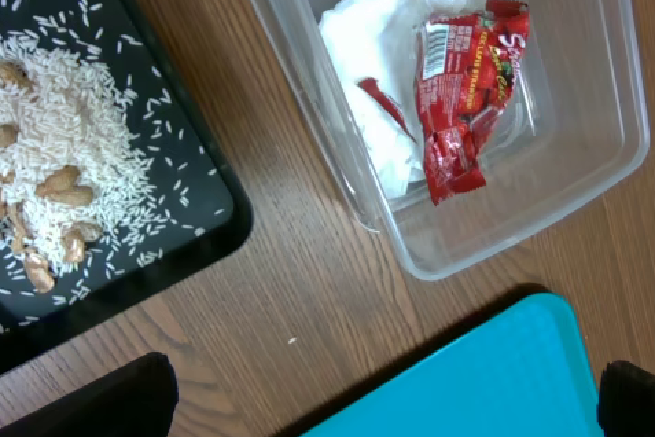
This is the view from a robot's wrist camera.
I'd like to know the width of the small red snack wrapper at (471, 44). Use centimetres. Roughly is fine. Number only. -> 6
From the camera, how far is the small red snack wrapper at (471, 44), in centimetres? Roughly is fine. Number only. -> 27
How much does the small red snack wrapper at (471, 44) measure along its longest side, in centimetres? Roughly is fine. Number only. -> 11
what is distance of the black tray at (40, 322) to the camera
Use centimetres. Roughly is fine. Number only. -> 28
